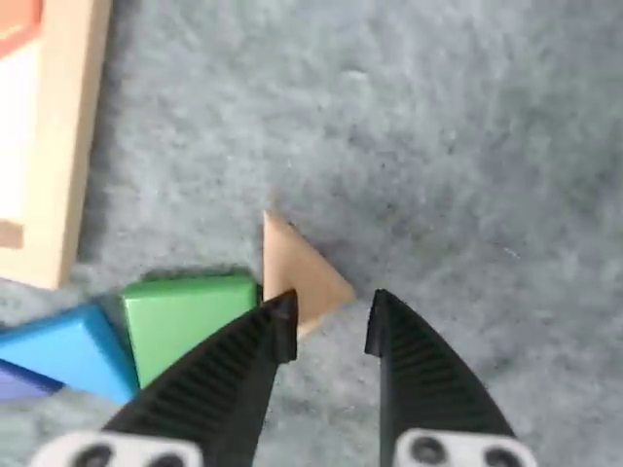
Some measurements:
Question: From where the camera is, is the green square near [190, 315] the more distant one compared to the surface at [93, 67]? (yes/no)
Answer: Yes

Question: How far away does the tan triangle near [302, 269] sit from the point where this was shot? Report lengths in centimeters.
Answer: 11.9 cm

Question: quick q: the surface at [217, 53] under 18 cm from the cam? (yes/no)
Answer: Yes

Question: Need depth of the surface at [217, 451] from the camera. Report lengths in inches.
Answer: 3.0 in

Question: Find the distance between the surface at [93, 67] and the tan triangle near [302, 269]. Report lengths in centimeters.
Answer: 6.8 cm

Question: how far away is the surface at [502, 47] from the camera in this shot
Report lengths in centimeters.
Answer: 10.1 cm

